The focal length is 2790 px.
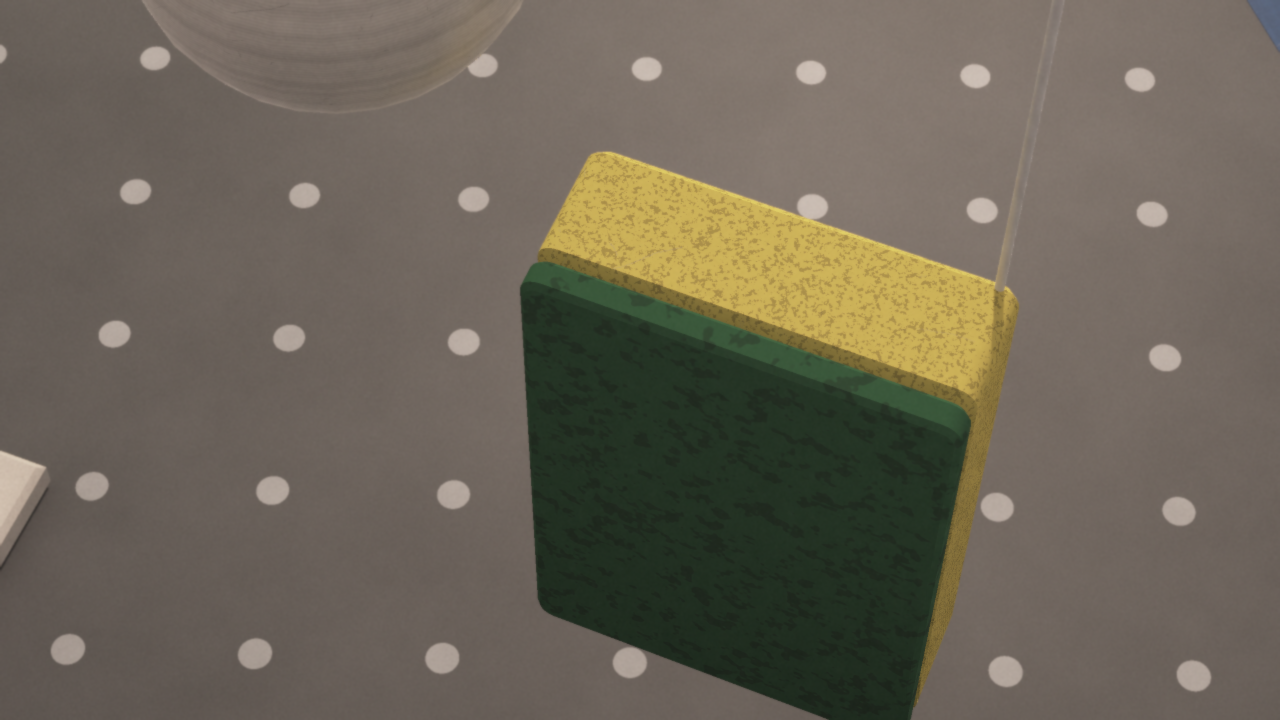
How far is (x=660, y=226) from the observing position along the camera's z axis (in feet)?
1.463

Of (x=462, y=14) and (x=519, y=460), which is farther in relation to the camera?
(x=519, y=460)

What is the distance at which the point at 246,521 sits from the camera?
2.778ft

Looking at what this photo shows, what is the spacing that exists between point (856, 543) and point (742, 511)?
21mm

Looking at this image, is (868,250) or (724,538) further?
(724,538)

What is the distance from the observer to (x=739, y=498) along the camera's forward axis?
1.537ft

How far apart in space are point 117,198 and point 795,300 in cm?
51.3

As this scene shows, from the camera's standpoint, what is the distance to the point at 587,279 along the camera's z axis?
0.440m

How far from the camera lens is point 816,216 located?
90.8cm

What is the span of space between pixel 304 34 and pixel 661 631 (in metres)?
0.166

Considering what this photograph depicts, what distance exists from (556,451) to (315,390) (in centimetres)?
40.1

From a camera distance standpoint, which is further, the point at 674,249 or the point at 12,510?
the point at 12,510

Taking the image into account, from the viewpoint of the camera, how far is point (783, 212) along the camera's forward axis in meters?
0.448

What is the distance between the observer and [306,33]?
0.397 meters

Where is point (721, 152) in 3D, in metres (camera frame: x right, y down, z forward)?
(0.027, -0.069, 0.922)

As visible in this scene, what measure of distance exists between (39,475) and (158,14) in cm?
45.5

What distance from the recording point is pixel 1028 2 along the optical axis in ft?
3.137

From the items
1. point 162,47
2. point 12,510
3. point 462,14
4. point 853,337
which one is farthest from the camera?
point 162,47

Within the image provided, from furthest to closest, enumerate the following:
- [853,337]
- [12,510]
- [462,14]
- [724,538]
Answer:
1. [12,510]
2. [724,538]
3. [853,337]
4. [462,14]

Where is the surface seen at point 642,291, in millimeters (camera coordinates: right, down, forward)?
(0, -11, 441)

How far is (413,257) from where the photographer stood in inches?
35.39

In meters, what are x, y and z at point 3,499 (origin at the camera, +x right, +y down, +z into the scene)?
(-0.191, 0.042, 0.837)
